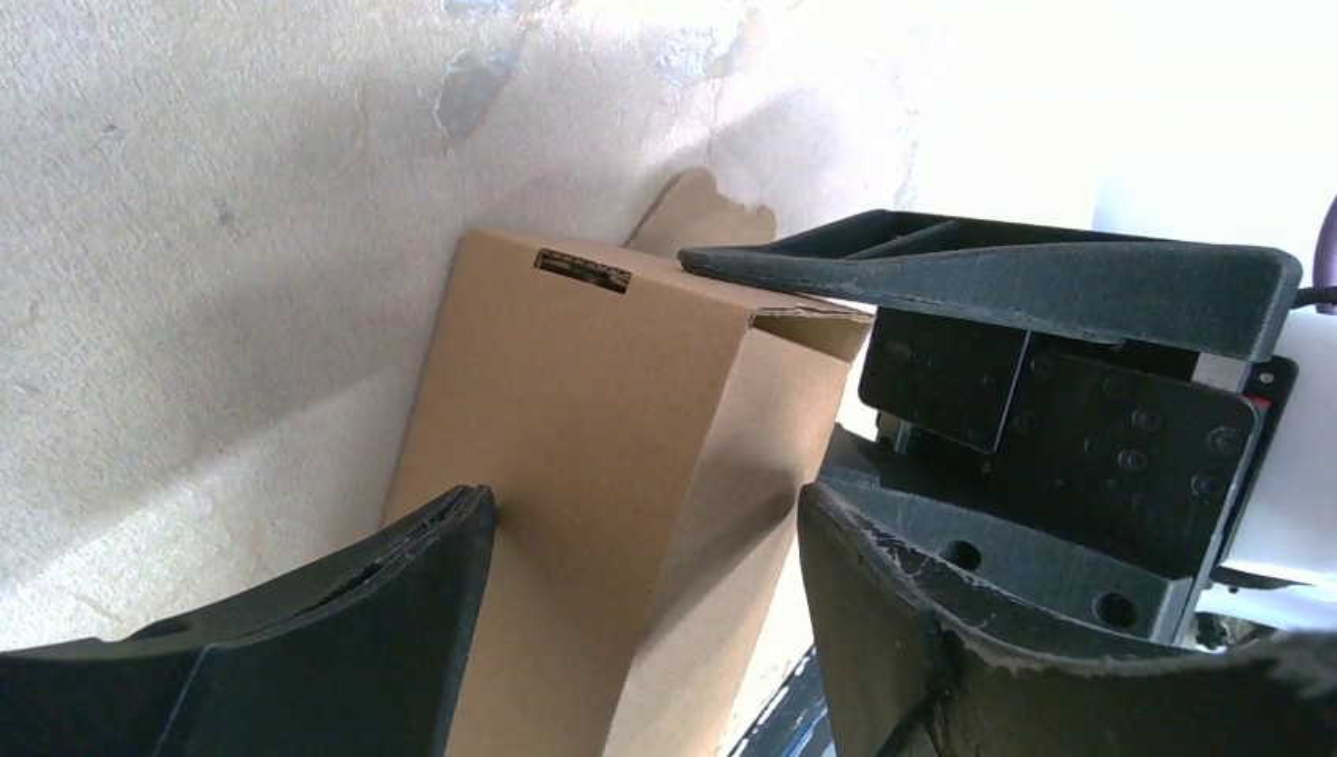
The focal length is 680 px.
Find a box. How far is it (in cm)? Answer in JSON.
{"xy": [628, 395], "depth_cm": 12.9}
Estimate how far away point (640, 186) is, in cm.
21.5
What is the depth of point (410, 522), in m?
0.114
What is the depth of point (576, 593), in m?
0.132
